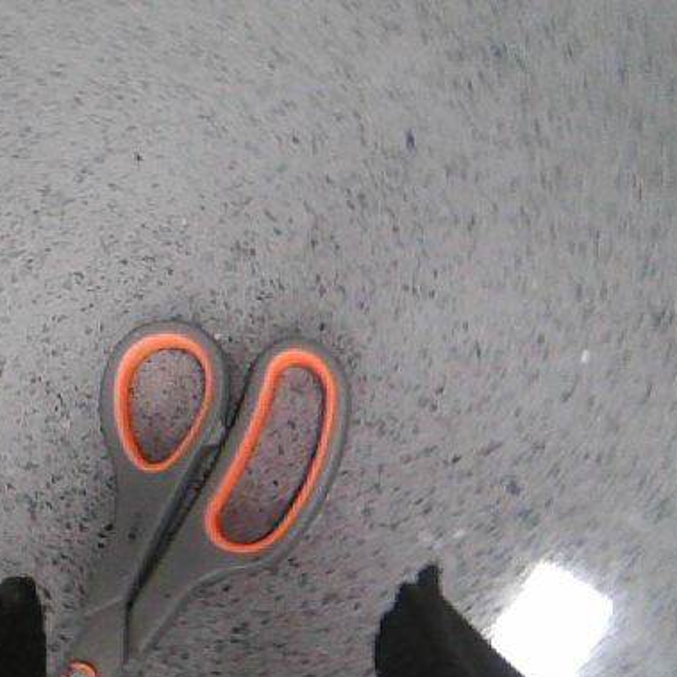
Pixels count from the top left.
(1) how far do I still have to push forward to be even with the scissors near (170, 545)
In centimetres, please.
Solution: 12.9
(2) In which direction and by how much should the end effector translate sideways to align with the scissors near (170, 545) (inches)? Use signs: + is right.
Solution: -0.5
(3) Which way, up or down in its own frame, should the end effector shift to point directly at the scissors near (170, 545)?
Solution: down
